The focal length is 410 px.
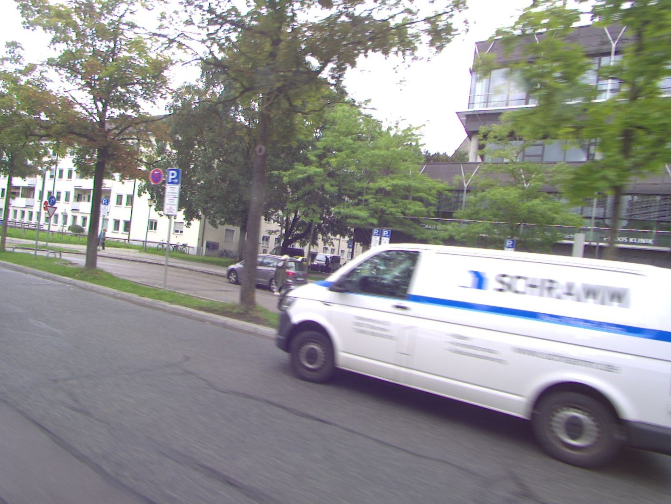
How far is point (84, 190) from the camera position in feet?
176

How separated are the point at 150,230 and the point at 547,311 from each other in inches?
1858

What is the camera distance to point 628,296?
3910mm

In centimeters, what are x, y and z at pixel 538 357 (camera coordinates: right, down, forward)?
(200, 101, 414)

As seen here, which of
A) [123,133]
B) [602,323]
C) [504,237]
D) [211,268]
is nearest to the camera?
[602,323]

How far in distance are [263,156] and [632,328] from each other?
7.66 m

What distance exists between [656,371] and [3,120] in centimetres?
1759

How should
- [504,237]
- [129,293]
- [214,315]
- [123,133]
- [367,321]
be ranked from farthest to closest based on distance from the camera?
[504,237], [123,133], [129,293], [214,315], [367,321]

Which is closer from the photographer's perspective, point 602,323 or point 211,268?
point 602,323

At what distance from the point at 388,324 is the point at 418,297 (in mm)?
463

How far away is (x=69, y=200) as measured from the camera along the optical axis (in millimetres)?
52802

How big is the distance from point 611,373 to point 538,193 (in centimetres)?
1853

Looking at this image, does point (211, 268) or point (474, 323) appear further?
point (211, 268)

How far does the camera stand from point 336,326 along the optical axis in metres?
5.25

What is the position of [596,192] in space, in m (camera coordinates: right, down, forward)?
(3.83, -0.83, 6.25)

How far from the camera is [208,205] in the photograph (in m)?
25.8

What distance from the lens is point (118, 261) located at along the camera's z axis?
23893 mm

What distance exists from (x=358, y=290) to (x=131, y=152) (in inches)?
434

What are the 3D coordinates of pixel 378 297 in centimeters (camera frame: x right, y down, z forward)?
(52, 53, 507)

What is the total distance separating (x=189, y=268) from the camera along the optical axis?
2447cm

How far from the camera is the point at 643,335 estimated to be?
3.84 m

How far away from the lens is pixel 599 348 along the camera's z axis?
13.0 feet

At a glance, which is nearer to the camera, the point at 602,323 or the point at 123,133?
the point at 602,323
